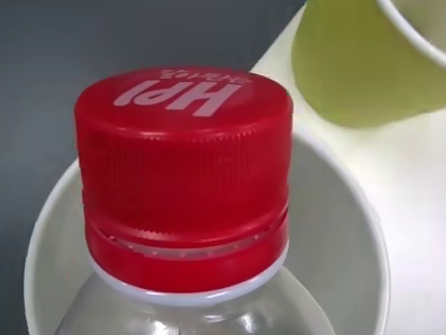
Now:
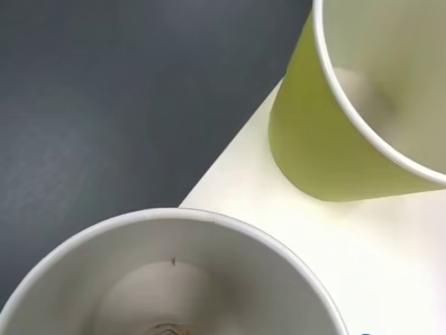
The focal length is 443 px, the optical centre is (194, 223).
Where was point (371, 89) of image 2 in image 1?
hidden
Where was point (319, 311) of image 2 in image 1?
[350, 213]
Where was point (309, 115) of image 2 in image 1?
[341, 27]
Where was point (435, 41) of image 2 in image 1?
out of view
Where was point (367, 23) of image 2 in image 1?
out of view
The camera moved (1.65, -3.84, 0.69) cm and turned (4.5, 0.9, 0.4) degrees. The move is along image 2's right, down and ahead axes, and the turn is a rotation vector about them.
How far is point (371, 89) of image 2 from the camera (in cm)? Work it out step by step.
Same point in image 1: hidden, so can't triangulate
Estimated depth: about 50.2 cm
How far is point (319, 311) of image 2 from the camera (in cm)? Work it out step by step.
Same point in image 1: (350, 213)
Lens distortion: small
Without the rotation = (350, 213) rotated by (-4.5, -0.9, -0.4) degrees = (342, 247)
Disparity in y = 247 - 311 = -64 px
Pixels from centre = 247 - 223 = 24 px
Depth = (focal length * move down - pixels from centre * move ahead) / disparity = (443 * (-3.84) - 24 * 0.69) / (-64) = (-1701.12 - 16.56) / (-64) = -1717.68 / (-64) = 26.8 cm
